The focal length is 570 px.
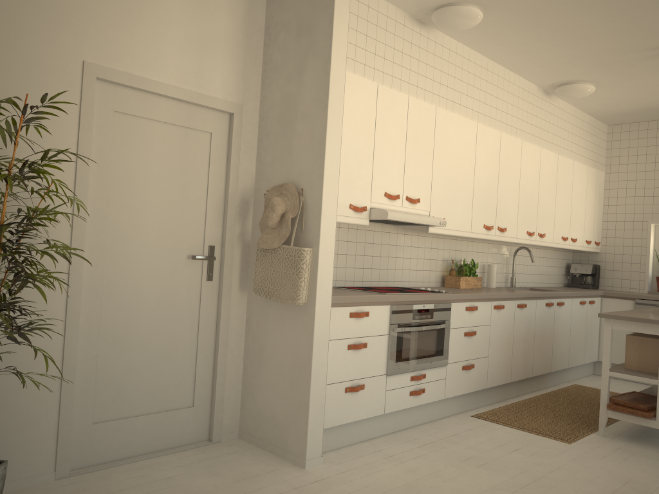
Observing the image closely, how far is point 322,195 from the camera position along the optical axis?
311cm

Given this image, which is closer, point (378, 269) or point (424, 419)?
point (424, 419)

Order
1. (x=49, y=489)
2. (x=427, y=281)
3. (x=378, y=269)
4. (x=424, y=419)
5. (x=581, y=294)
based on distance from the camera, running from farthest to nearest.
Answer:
(x=581, y=294), (x=427, y=281), (x=378, y=269), (x=424, y=419), (x=49, y=489)

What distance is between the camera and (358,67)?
369 cm

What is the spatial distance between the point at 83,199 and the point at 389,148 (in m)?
2.02

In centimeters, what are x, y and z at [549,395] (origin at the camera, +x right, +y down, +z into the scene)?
(199, 137, 514)

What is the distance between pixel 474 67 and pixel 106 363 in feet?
11.7

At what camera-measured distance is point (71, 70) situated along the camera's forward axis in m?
2.74

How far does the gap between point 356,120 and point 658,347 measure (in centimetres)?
259

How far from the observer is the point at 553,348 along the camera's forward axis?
5421 mm

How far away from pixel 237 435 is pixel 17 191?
6.20 feet

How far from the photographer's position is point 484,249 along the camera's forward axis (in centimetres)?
554

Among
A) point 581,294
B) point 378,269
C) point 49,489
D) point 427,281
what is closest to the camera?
point 49,489

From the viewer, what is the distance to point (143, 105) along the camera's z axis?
303 centimetres

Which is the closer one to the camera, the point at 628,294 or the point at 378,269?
the point at 378,269

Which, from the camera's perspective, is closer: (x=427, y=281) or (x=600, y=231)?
(x=427, y=281)

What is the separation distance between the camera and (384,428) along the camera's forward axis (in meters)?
3.73

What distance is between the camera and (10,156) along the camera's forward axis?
8.41 feet

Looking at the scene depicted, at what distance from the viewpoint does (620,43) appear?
14.2 ft

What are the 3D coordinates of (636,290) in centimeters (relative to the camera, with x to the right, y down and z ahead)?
(351, 54, 652)

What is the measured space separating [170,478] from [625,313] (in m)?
3.29

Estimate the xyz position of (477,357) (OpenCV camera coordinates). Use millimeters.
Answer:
(1145, 893, 4424)

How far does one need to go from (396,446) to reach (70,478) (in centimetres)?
184
